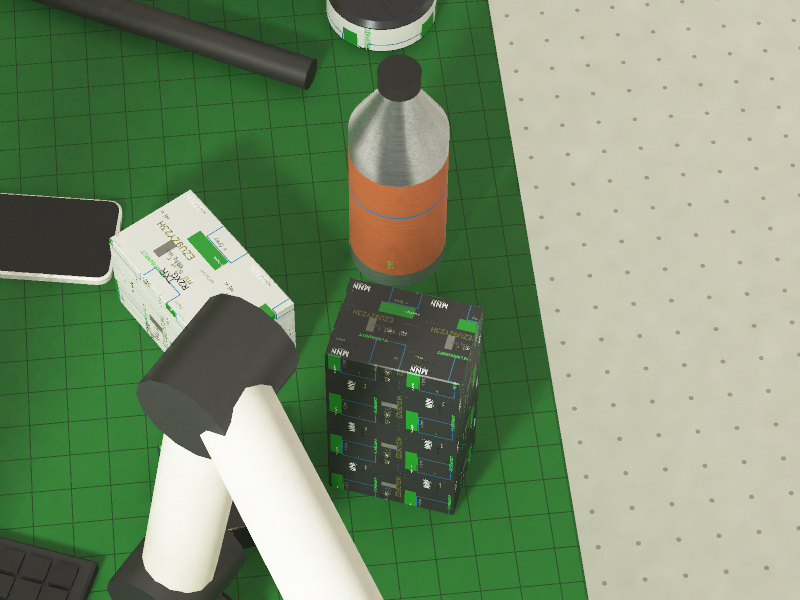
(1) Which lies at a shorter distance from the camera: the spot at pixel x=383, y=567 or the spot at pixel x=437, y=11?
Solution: The spot at pixel x=383, y=567.
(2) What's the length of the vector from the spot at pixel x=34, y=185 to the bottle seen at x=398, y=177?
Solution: 0.3m.
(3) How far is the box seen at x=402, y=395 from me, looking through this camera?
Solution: 1.7m.
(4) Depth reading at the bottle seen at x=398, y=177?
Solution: 1.8m.
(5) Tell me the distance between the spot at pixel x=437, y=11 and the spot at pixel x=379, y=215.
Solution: 0.3m.
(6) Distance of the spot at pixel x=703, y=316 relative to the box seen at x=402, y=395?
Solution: 1.0m.
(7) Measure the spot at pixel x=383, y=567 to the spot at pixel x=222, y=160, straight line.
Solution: 0.4m.
